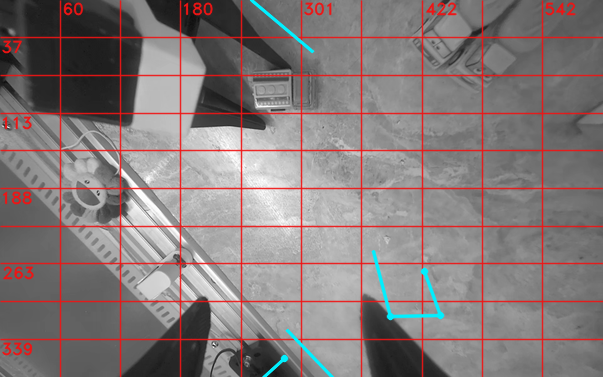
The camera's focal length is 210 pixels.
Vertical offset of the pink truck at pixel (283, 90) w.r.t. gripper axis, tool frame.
up by 3.0 in
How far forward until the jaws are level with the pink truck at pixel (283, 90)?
4.7 in
